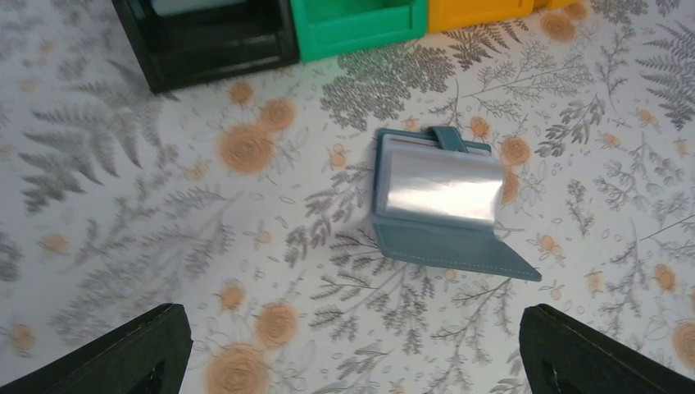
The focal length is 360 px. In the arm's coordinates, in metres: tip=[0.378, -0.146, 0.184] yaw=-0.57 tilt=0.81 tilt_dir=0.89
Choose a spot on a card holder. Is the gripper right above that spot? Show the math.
Card holder: at (438, 171)
Spot straight below the gripper: (328, 330)
Error right in the picture ≈ 0.083 m
Error up in the picture ≈ 0.117 m
Picture right, in the arm's axes = (cos(yaw), sin(yaw)) = (cos(-0.57), sin(-0.57)) = (0.842, -0.540)
Picture up, in the arm's axes = (-sin(yaw), cos(yaw)) = (0.540, 0.842)
Move = error right * picture right + error up * picture up = 0.083 * (0.842, -0.540) + 0.117 * (0.540, 0.842) = (0.133, 0.054) m
Goal = tip + move = (0.378, -0.146) + (0.133, 0.054) = (0.511, -0.092) m
Length of the move = sqrt(0.133^2 + 0.054^2) = 0.144 m
Lined up (within 0.02 m)? 0.144 >= 0.02, so no
